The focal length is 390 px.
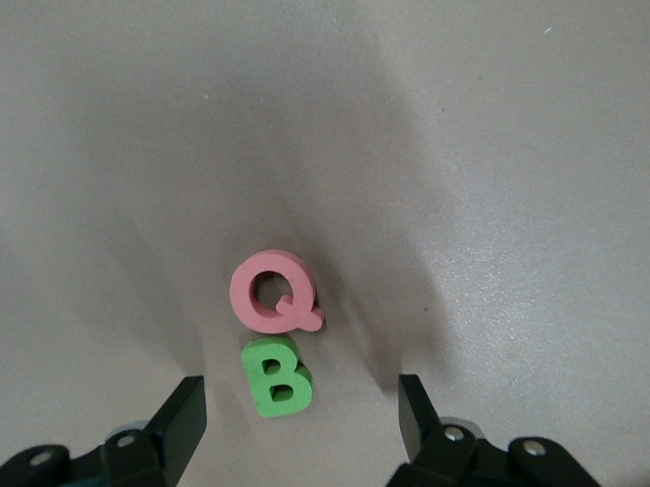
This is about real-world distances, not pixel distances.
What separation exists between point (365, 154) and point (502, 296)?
0.247 ft

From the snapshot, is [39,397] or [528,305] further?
[39,397]

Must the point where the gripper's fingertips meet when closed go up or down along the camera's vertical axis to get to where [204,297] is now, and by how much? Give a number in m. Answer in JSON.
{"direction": "up", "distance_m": 0.038}

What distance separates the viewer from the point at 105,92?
15.1cm

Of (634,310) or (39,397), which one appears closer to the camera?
(634,310)

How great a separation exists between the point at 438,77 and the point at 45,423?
0.223 m

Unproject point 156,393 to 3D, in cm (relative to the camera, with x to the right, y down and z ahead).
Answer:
(-7.4, 6.5, 17.0)

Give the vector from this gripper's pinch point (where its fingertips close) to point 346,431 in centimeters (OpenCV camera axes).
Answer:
(1.9, 1.9, 0.1)

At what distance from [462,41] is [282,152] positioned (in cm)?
7.5

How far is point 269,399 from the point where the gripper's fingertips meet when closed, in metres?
0.014

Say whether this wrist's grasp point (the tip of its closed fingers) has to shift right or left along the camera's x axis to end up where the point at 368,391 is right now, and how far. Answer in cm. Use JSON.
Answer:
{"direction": "right", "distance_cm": 2.8}

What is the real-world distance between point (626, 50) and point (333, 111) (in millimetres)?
101

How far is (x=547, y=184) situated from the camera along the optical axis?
0.142 m

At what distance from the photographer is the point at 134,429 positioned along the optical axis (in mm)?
112

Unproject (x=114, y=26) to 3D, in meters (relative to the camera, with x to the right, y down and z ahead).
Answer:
(-0.080, -0.082, 0.146)

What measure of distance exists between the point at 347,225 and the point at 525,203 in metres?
0.066

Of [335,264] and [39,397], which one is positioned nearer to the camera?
[335,264]

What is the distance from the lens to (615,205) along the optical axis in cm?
14.1

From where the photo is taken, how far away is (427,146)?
14.4cm

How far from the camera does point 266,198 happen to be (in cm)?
15.2

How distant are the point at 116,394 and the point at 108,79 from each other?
0.433 ft

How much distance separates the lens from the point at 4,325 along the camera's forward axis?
17.1 centimetres

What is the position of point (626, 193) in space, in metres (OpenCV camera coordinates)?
(0.107, -0.019, 0.140)

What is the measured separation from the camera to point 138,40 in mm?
146

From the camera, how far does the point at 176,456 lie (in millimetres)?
122
